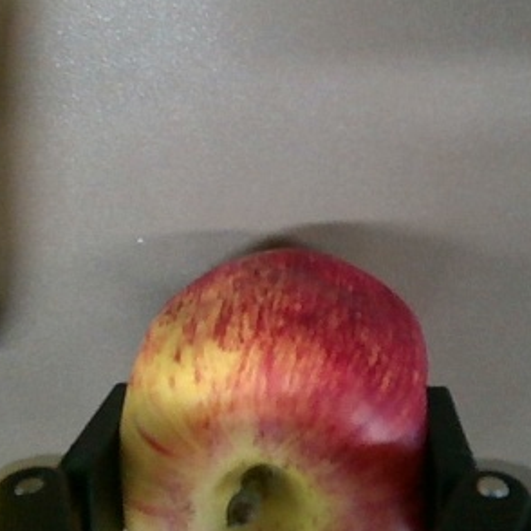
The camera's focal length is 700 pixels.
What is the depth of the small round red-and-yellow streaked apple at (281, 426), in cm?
13.4
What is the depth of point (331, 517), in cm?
12.5
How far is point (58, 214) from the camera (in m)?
0.187
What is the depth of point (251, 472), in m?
0.128
